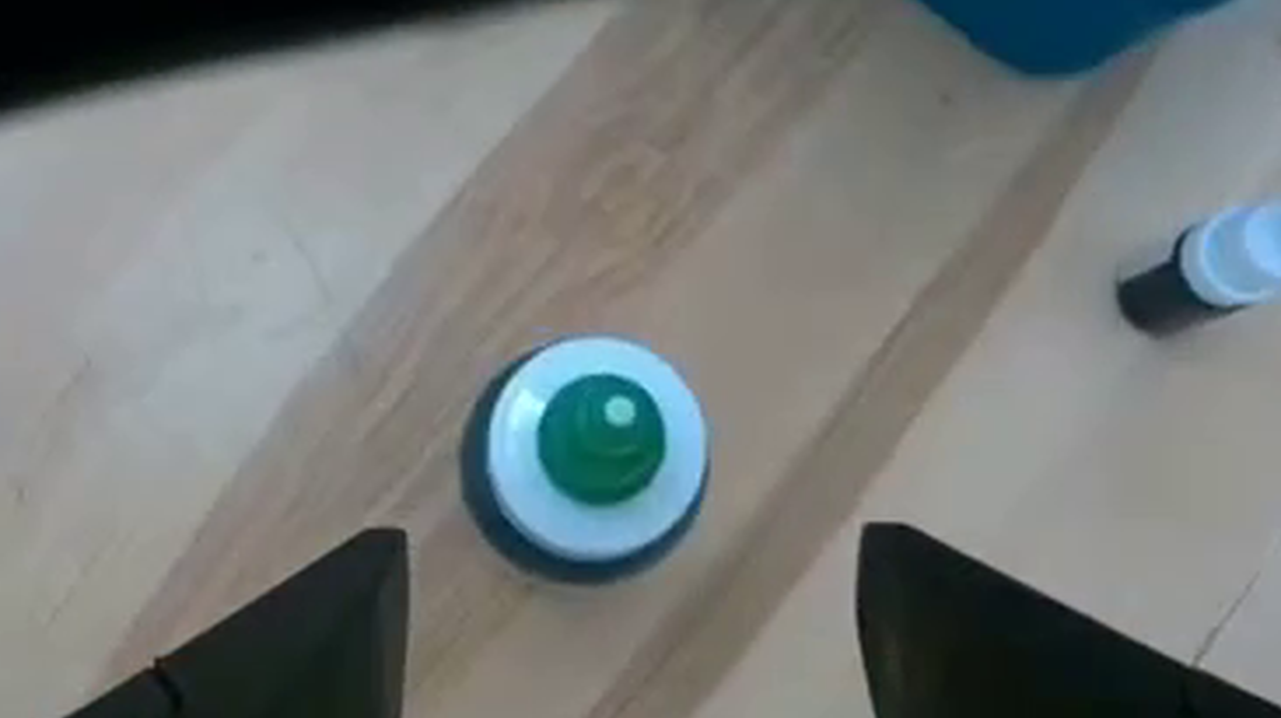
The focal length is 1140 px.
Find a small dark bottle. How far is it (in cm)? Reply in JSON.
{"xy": [1223, 267], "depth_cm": 21.1}
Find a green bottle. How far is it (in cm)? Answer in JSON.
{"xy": [593, 457], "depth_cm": 13.6}
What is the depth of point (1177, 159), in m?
0.249
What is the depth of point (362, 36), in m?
0.250
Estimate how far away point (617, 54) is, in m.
0.251
